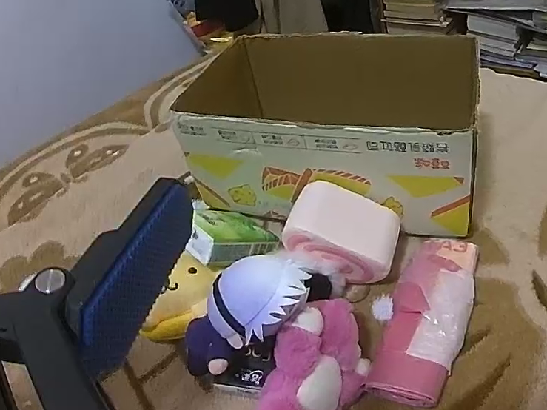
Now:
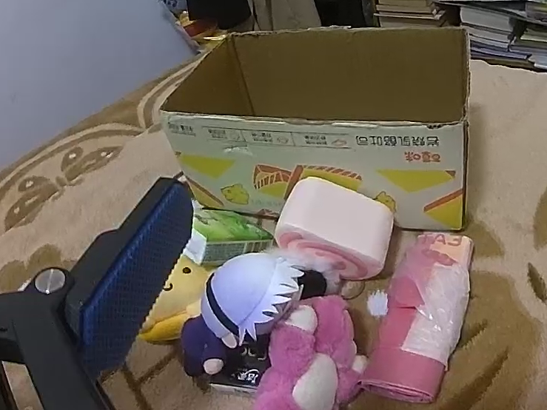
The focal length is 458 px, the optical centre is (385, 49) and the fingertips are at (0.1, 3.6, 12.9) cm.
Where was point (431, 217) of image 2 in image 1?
[438, 223]
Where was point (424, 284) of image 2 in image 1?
[430, 289]
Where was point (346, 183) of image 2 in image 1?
[354, 187]
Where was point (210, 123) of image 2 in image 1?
[220, 124]
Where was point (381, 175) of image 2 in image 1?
[390, 180]
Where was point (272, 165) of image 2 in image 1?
[281, 167]
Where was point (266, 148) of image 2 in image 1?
[275, 150]
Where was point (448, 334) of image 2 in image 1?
[452, 339]
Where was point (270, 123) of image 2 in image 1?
[281, 126]
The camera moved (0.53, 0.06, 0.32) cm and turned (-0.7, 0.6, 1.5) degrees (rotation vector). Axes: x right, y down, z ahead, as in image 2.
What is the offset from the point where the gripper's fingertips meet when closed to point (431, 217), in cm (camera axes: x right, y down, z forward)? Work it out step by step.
Match in image 1: (438, 223)
Lens distortion: small
Corrected for the turn = (438, 223) rotated by (0.7, -0.6, -1.5) degrees = (437, 215)
Shift in x = 437 - 431 = 6 px, too small to triangulate
Depth by eye ≈ 34.2 cm
Right of the camera ≈ 3.6 cm
Down from the camera ≈ 13.2 cm
Offset = (right, down, depth) - fingertips = (3.6, 13.2, 34.2) - (0.1, 3.6, 12.9) = (3.5, 9.6, 21.3) cm
Between the fingers? no
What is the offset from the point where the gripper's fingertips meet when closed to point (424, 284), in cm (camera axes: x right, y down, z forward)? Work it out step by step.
Match in image 1: (430, 289)
Lens distortion: too large to triangulate
Depth by eye ≈ 28.3 cm
Right of the camera ≈ 2.7 cm
Down from the camera ≈ 16.0 cm
Offset = (right, down, depth) - fingertips = (2.7, 16.0, 28.3) - (0.1, 3.6, 12.9) = (2.6, 12.4, 15.4) cm
Between the fingers? no
